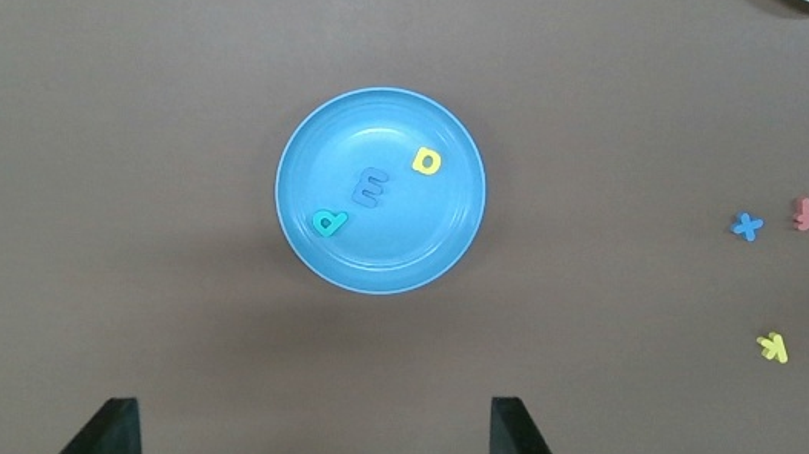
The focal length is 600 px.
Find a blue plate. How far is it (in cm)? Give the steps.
Position in the image: (383, 178)
Opposite edges: (275, 190), (485, 190)
Span in pixels = 485 - 275 = 210 px
Actual span ~ 19.7 cm
Depth = focal length * actual span / span in pixels = 600 * 19.7 / 210 = 56.3 cm
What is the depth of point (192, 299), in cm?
59.6
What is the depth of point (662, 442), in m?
0.631
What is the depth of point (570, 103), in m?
0.577
